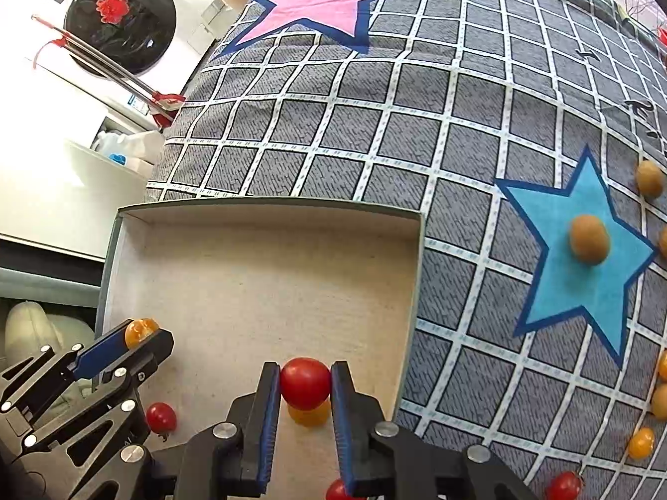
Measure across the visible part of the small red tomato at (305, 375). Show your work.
Real span ≈ 2.0 cm
Opposite edges: (305, 357), (305, 410)
Apparent span = 410 - 357 = 53 px
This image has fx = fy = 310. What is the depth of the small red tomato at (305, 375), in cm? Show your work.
Depth = focal length · real span / apparent span = 310 · 2.0 / 53 = 11.7 cm
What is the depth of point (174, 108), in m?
0.784
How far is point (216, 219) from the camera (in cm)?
19.0
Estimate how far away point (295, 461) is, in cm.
16.4
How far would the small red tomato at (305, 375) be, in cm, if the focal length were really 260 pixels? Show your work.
Depth = focal length · real span / apparent span = 260 · 2.0 / 53 = 9.8 cm
